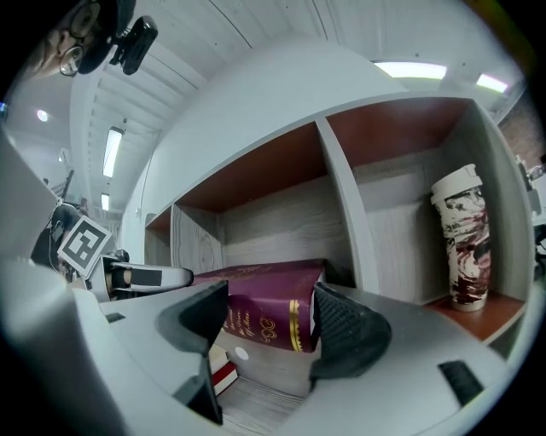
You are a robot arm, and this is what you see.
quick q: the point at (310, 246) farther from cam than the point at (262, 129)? no
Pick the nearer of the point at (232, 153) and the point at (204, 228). the point at (204, 228)
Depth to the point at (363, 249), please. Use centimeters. roughly 8.1 cm
